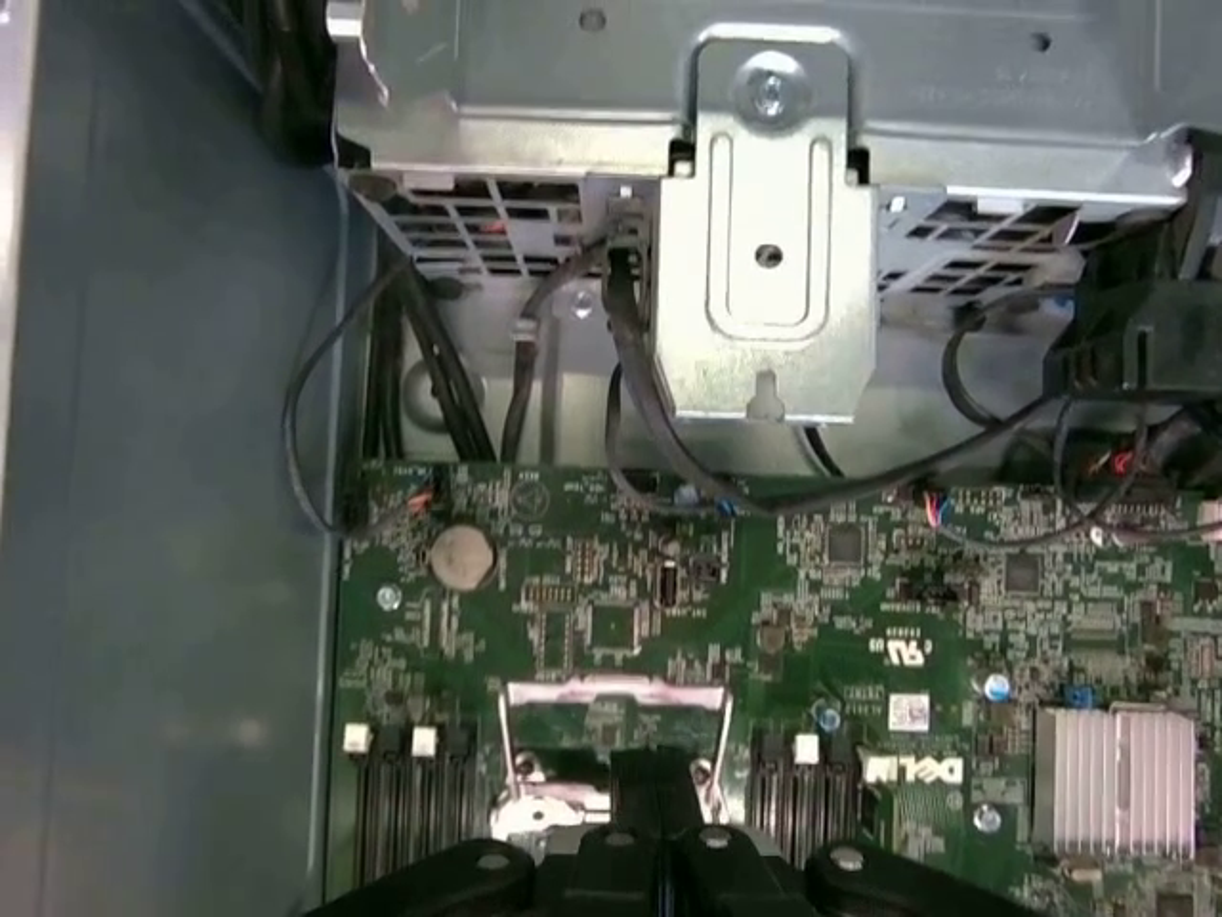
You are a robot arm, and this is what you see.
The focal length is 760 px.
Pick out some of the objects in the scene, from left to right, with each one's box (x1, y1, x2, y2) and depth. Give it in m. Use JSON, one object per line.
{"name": "black cable", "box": [281, 262, 407, 539], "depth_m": 0.228}
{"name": "green motherboard", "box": [327, 464, 1222, 917], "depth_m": 0.243}
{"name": "black cable", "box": [403, 266, 496, 462], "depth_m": 0.255}
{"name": "silver metal bracket", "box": [489, 674, 733, 841], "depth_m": 0.234}
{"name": "black cable", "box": [500, 241, 607, 464], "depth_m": 0.261}
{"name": "black cable", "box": [603, 250, 1048, 514], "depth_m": 0.180}
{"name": "black cable", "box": [603, 365, 706, 516], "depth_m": 0.236}
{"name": "silver metal bracket", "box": [655, 27, 876, 424], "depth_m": 0.165}
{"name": "black cable", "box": [802, 426, 846, 480], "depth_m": 0.250}
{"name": "black cable", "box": [934, 401, 1149, 550], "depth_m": 0.226}
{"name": "black cable", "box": [941, 287, 1073, 457], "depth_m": 0.234}
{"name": "silver heat sink", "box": [1033, 709, 1195, 860], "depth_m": 0.233}
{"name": "black plastic part", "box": [1044, 132, 1222, 403], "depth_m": 0.171}

